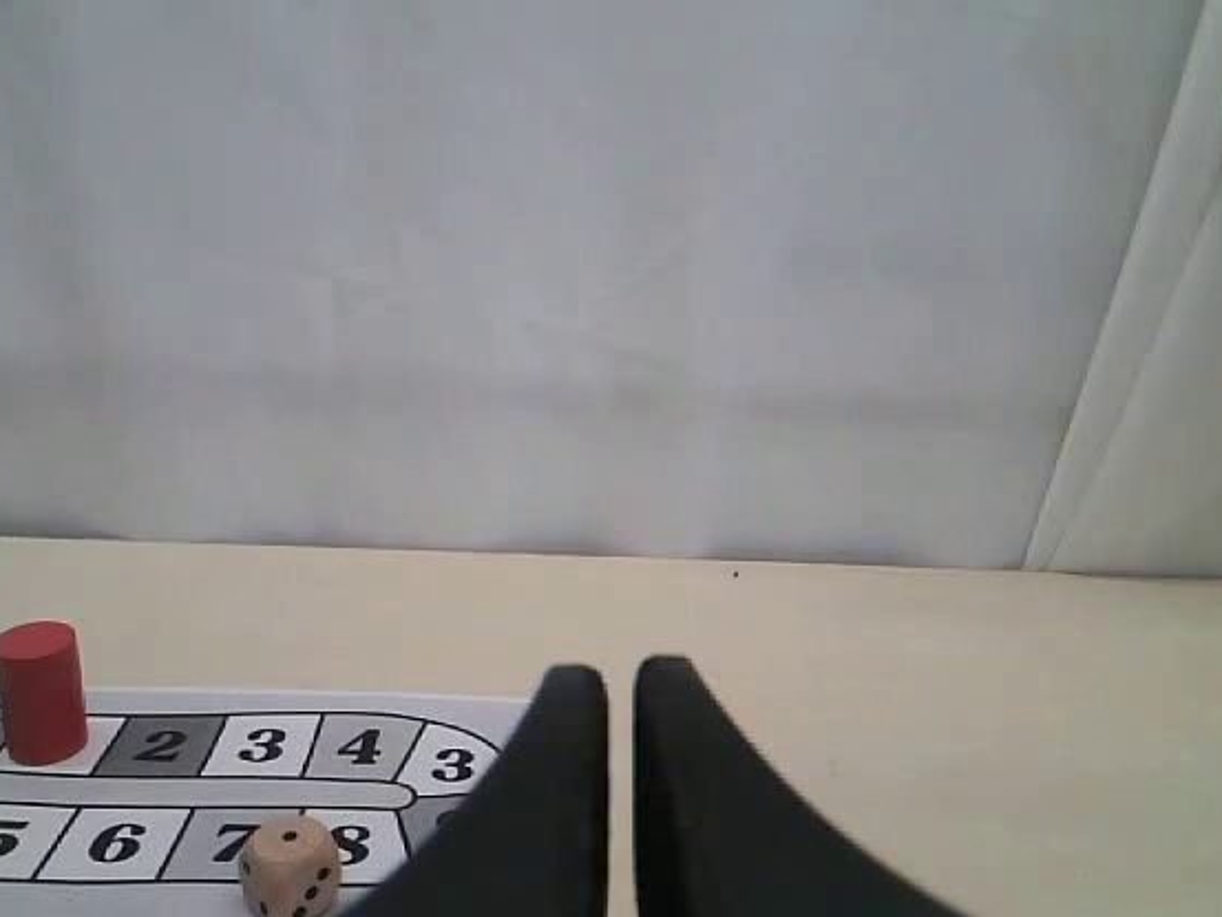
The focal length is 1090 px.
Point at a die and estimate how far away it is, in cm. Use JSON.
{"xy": [286, 871], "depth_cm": 39.9}
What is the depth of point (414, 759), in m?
0.51
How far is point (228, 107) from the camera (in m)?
0.62
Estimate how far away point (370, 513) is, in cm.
72.5
